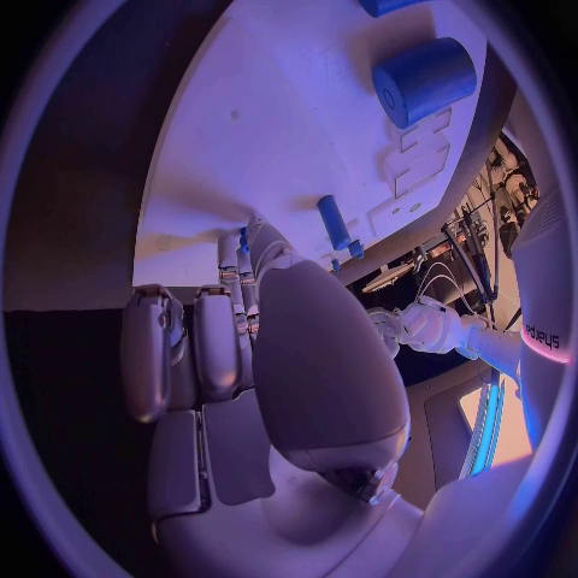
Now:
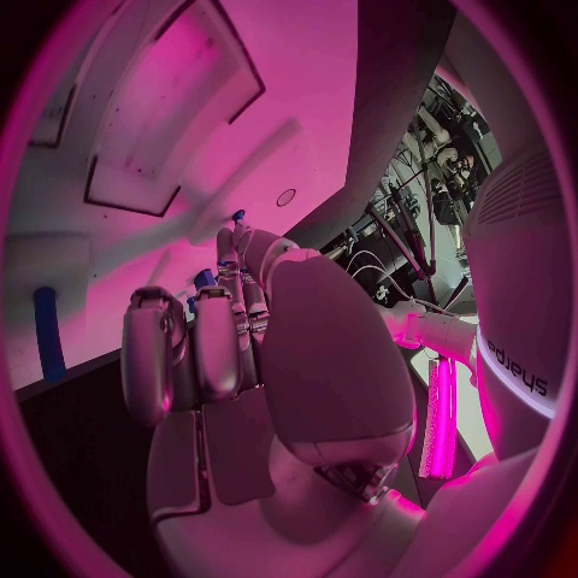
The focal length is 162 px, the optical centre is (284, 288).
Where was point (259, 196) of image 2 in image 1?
[406, 204]
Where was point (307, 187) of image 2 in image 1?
[422, 204]
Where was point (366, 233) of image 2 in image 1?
[434, 253]
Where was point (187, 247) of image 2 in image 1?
[365, 220]
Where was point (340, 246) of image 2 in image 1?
[407, 263]
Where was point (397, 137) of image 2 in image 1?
[474, 176]
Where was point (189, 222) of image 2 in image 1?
[379, 206]
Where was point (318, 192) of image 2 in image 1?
[425, 208]
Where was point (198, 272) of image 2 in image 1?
[354, 241]
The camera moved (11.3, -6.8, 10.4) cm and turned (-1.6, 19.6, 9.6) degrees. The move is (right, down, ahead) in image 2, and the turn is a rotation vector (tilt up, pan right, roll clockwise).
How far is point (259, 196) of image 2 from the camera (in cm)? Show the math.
In image 1: (406, 204)
Lens distortion: too large to triangulate
Estimated depth ~ 13.2 cm
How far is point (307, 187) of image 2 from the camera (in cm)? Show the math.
In image 1: (422, 204)
Lens distortion: too large to triangulate
Estimated depth ~ 17.1 cm
